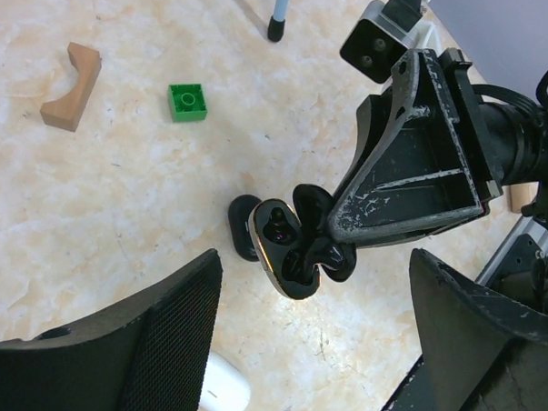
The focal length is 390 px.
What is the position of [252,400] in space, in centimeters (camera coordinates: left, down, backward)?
(2.0, 18.1, -36.6)

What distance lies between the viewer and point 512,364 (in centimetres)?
6.7

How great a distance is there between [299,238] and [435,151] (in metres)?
0.090

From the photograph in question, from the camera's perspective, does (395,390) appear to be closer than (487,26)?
Yes

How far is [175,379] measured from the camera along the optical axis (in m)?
0.101

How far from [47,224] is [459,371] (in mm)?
355

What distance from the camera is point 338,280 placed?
0.639 feet

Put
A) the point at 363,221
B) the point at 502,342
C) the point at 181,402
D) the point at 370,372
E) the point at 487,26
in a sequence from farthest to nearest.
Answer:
1. the point at 487,26
2. the point at 370,372
3. the point at 363,221
4. the point at 181,402
5. the point at 502,342

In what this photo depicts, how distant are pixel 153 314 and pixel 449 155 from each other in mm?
172

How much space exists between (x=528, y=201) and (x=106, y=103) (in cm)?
55.4

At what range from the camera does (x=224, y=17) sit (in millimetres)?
468

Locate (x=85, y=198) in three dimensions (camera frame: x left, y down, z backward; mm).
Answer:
(167, -6, -369)

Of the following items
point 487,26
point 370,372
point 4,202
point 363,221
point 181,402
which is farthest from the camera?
point 487,26

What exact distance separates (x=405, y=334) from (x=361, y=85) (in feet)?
1.032

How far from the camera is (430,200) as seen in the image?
0.657 feet

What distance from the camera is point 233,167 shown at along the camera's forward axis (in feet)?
1.382

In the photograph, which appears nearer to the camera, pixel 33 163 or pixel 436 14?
pixel 33 163

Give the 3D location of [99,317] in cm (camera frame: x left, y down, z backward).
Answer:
(3.7, 2.4, -8.9)

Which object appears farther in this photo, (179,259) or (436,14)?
(436,14)

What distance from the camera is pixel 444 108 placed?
0.672ft

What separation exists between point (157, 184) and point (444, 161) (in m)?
0.277

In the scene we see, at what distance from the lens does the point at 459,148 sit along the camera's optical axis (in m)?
0.198

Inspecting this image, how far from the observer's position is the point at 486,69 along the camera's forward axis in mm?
630
